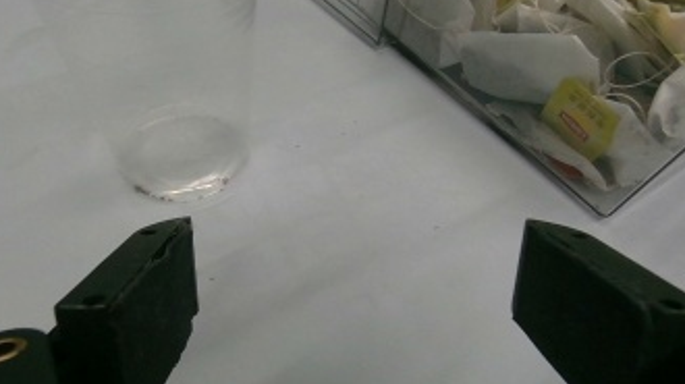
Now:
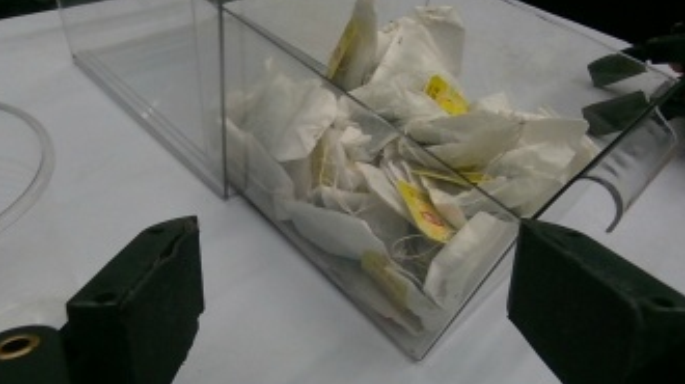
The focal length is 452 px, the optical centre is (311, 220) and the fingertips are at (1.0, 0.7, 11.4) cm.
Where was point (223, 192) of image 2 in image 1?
[375, 39]
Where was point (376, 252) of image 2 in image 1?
[583, 77]
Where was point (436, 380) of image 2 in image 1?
[631, 233]
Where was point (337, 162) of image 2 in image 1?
out of view
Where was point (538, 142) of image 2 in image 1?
out of view
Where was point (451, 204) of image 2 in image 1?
out of view
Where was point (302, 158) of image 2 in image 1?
out of view
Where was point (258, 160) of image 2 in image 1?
out of view
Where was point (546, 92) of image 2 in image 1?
out of view
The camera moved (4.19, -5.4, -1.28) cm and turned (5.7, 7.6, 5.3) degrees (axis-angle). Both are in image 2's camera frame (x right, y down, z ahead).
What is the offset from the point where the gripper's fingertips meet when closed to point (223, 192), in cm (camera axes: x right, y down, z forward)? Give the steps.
Same point in image 1: (375, 39)
Lens distortion: small
Corrected for the turn = (375, 39) rotated by (-5.7, -7.6, -5.3) degrees = (299, 88)
Shift in y = 88 - 192 = -104 px
Pixels from centre = 88 - 220 = -132 px
Depth = (focal length * move down - pixels from centre * move ahead) / shift = (452 * (-5.4) - (-132) * (-1.28)) / (-104) = (-2440.8 - 168.96) / (-104) = -2609.76 / (-104) = 25.1 cm
Right of the camera = (x - centre x) * depth / focal length = (223 - 311) * 25.1 / 452 = -4.9 cm
Down from the camera = (y - centre y) * depth / focal length = (192 - 220) * 25.1 / 452 = -1.6 cm
From the fingertips = (right, down, depth) - fingertips = (-4.9, -1.6, 25.1) - (1.0, 0.7, 11.4) = (-5.9, -2.3, 13.7) cm
Is that point where the fingertips would close? no
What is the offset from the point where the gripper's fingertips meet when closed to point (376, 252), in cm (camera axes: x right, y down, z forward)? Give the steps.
Same point in image 1: (583, 77)
Lens distortion: small
Corrected for the turn = (583, 77) rotated by (-5.7, -7.6, -5.3) degrees = (490, 113)
Shift in y = 113 - 252 = -139 px
Pixels from centre = 113 - 220 = -107 px
Depth = (focal length * move down - pixels from centre * move ahead) / shift = (452 * (-5.4) - (-107) * (-1.28)) / (-139) = (-2440.8 - 136.96) / (-139) = -2577.76 / (-139) = 18.5 cm
Right of the camera = (x - centre x) * depth / focal length = (376 - 311) * 18.5 / 452 = 2.7 cm
Down from the camera = (y - centre y) * depth / focal length = (252 - 220) * 18.5 / 452 = 1.3 cm
From the fingertips = (right, down, depth) - fingertips = (2.7, 1.3, 18.5) - (1.0, 0.7, 11.4) = (1.7, 0.6, 7.1) cm
Is that point where the fingertips would close? no
